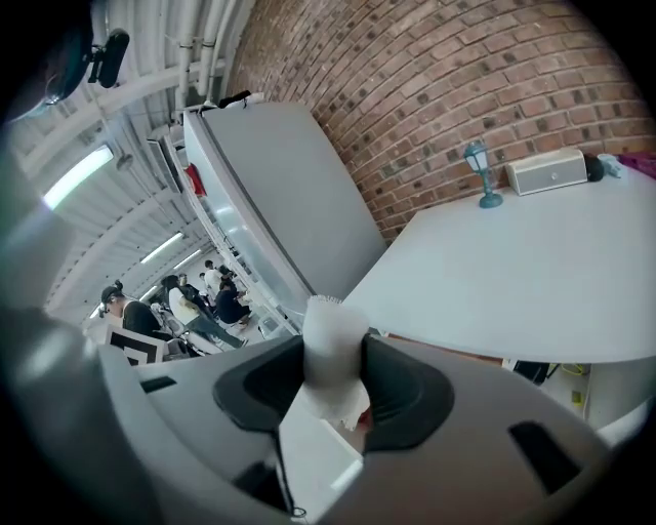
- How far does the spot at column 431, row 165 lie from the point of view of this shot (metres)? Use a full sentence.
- Seen from the camera, the spot at column 431, row 165 lies at a depth of 0.49 m.
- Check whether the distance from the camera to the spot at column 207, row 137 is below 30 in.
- yes
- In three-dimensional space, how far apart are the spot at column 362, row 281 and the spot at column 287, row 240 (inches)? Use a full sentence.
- A string stretched from the spot at column 362, row 281 to the spot at column 287, row 240 would measure 10 in.
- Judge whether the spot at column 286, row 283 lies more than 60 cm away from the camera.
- no
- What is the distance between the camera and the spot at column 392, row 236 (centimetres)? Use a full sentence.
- Along the camera's viewing axis, the spot at column 392, row 236 is 82 cm out.
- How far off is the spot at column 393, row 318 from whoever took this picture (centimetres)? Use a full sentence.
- The distance from the camera to the spot at column 393, row 318 is 25 cm.
